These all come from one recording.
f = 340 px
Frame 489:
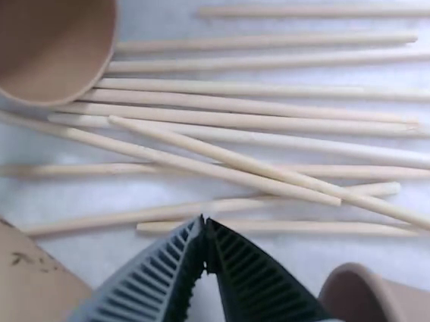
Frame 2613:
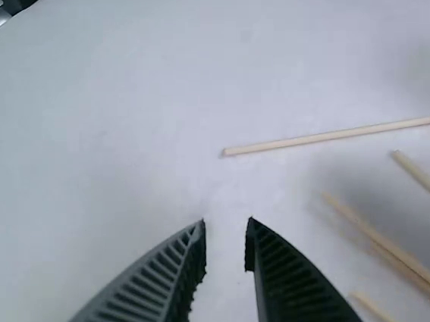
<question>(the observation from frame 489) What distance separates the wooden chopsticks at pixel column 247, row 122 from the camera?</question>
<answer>Somewhere near 146 millimeters.</answer>
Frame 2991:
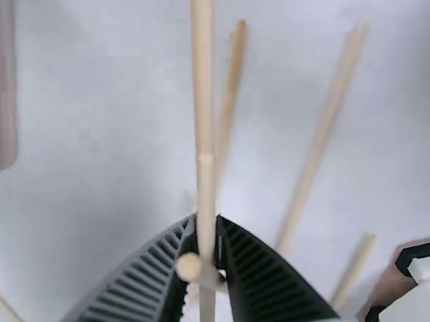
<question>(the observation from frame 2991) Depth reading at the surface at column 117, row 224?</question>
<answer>The surface at column 117, row 224 sits about 233 millimeters away.</answer>
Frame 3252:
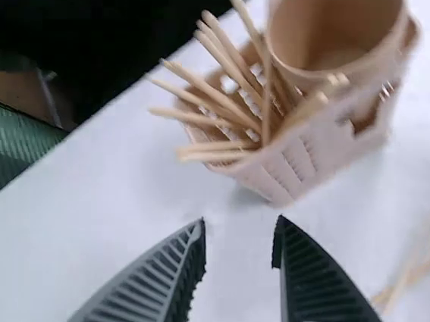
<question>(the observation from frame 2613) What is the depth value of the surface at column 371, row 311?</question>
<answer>Around 182 millimeters.</answer>
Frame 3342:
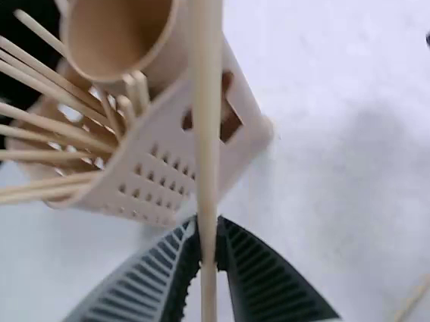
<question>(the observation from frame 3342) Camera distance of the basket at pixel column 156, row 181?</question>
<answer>Estimated at 259 millimeters.</answer>
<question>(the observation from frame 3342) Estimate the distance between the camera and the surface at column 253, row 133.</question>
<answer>Around 308 millimeters.</answer>
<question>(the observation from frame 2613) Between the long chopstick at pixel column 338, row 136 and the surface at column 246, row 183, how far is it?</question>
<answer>Around 76 millimeters.</answer>
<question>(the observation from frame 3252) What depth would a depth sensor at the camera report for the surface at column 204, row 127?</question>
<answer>The camera is 251 millimeters from the surface at column 204, row 127.</answer>
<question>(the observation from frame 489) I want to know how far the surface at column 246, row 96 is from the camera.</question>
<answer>I'd estimate 150 millimeters.</answer>
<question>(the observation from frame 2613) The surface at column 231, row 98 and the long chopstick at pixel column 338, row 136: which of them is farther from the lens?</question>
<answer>The surface at column 231, row 98 is the more distant one.</answer>
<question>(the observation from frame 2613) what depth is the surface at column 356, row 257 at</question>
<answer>The surface at column 356, row 257 sits about 199 millimeters away.</answer>
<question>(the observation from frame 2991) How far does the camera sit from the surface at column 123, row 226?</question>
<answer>233 millimeters from the camera.</answer>
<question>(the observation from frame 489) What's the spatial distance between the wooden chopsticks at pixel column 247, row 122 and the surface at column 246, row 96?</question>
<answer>Around 13 millimeters, point to point.</answer>
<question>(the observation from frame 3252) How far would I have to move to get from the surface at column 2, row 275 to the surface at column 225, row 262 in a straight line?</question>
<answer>Just about 344 millimeters.</answer>
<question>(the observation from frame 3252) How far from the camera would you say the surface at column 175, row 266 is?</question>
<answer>That's 103 millimeters.</answer>
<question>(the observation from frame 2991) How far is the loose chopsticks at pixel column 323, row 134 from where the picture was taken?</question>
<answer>Around 200 millimeters.</answer>
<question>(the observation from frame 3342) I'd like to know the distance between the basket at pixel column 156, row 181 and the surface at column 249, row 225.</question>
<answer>About 110 millimeters apart.</answer>
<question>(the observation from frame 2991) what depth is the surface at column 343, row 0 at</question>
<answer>Close to 171 millimeters.</answer>
